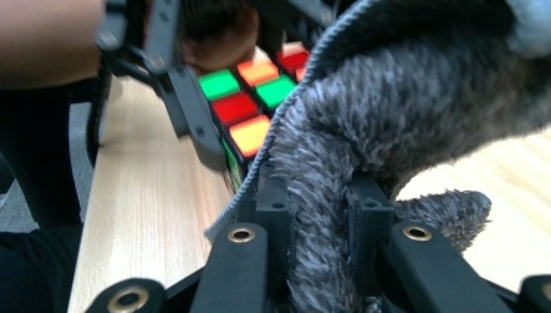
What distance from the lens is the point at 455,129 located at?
83 millimetres

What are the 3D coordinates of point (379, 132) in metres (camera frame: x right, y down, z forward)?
(0.028, -0.006, 0.084)

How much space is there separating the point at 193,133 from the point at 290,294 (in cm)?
6.6

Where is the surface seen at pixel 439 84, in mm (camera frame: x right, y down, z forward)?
(41, -18, 79)

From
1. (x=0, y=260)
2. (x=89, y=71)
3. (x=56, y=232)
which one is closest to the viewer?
(x=0, y=260)

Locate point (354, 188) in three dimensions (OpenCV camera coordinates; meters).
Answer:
(0.021, 0.008, 0.083)

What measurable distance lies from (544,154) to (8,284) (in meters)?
0.470

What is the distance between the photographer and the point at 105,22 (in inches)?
5.16

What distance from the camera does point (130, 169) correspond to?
0.292m

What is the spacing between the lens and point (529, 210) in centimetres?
25.3

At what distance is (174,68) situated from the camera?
0.125 m

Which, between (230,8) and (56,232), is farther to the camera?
(56,232)

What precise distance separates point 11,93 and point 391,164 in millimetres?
412

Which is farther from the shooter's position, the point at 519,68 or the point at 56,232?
the point at 56,232

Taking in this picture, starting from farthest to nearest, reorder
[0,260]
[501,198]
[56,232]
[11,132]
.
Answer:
[11,132] → [56,232] → [501,198] → [0,260]

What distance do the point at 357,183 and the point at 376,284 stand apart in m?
0.025

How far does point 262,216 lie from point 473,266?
8.12 inches

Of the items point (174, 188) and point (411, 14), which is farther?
point (174, 188)

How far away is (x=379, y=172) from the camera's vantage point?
9.3 centimetres

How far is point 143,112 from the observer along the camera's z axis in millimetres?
366

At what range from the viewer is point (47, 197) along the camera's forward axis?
45.1 cm

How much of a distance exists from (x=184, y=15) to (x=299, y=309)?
0.455ft

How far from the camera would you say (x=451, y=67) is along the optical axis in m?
0.078
